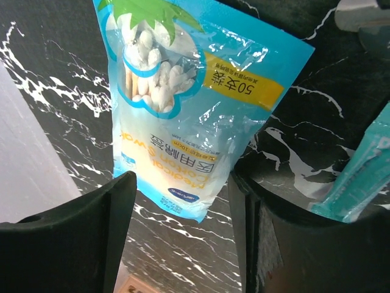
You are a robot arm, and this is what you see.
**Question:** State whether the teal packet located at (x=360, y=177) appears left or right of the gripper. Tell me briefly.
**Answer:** Right.

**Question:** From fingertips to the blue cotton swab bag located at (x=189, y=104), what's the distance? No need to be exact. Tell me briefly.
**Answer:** roughly 6 cm

